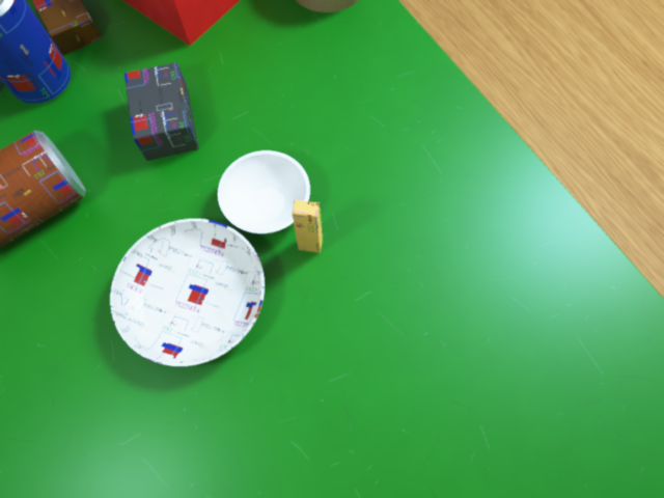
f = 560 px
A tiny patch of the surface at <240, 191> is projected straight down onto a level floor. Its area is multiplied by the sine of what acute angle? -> approximately 49°
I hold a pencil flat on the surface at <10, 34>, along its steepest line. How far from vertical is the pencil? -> approximately 0°
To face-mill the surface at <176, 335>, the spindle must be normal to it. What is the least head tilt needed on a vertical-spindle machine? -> approximately 0°
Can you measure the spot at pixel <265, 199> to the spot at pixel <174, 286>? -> approximately 4.8 in
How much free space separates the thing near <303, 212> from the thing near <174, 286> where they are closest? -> approximately 1.5 in
